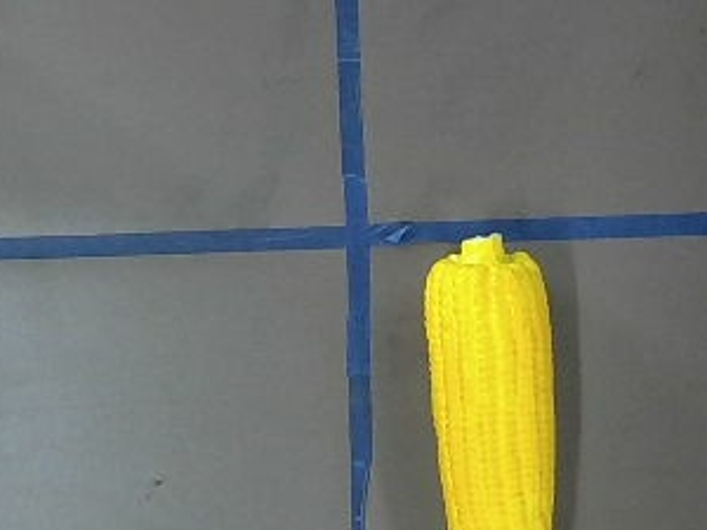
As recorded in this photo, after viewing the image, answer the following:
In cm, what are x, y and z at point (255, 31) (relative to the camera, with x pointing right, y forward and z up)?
(-4.1, 45.6, 9.8)

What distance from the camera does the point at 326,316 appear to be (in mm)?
471

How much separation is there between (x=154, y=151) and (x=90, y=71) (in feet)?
0.14

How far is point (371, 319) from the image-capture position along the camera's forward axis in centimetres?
47.1

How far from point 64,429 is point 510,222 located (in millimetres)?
213

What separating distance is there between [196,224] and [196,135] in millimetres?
38

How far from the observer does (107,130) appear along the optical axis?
1.510 feet

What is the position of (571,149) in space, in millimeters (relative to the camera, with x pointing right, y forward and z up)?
(91, 463, 48)

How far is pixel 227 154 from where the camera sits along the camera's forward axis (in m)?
0.46

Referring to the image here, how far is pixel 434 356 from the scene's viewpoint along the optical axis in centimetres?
44.4

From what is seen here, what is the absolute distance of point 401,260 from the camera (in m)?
0.47

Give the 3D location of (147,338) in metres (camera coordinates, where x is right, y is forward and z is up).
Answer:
(-0.089, 0.471, -0.032)

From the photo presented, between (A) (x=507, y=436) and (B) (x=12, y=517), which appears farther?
(B) (x=12, y=517)

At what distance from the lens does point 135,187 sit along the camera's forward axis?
0.46 metres

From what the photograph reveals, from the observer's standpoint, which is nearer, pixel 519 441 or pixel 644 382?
pixel 519 441

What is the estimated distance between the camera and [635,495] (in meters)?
0.48

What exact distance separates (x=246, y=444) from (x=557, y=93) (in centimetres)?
20.0

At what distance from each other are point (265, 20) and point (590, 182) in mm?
152

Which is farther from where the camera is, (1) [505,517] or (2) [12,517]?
(2) [12,517]

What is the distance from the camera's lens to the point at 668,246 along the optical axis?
1.536 ft

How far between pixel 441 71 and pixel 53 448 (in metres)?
0.23
